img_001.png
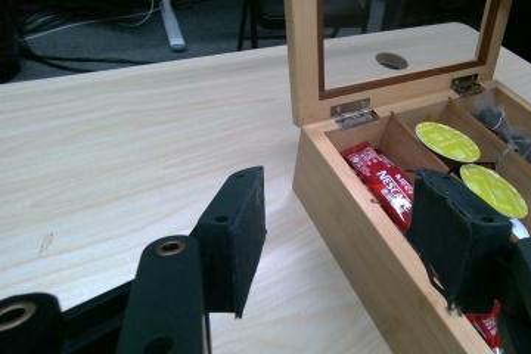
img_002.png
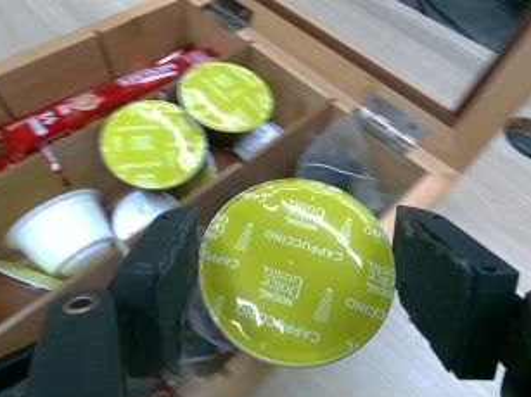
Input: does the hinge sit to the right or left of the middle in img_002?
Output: right
